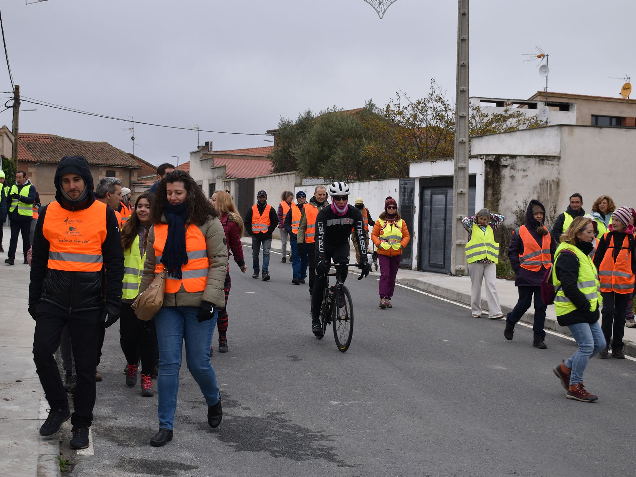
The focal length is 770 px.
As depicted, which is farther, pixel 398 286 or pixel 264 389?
pixel 398 286

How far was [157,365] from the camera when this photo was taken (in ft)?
24.4

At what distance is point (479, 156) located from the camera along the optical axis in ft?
65.0

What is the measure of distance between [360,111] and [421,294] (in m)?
32.0

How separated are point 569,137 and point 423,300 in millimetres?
9225

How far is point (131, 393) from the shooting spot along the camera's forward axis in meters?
7.03

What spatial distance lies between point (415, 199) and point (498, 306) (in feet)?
33.2

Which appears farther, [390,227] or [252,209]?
[252,209]

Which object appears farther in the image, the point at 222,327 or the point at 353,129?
the point at 353,129

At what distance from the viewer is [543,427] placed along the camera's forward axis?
6.33 m

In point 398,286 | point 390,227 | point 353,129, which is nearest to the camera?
point 390,227

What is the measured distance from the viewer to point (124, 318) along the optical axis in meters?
6.88

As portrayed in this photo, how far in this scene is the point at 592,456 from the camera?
562cm

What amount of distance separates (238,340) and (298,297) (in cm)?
430

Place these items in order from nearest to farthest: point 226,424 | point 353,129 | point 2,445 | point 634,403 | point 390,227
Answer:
point 2,445 < point 226,424 < point 634,403 < point 390,227 < point 353,129

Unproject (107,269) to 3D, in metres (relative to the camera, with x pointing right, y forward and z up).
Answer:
(-1.47, 5.34, -0.22)

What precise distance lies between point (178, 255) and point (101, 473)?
1.52 metres

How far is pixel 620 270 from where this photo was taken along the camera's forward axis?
936cm

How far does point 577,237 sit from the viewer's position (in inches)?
291

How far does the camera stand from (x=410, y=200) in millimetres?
22676

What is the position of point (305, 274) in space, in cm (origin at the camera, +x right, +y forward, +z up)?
(-26, 1629, -76)

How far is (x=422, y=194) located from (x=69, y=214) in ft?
56.7

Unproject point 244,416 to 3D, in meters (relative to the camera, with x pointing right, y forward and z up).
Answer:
(-0.61, 6.36, -1.47)
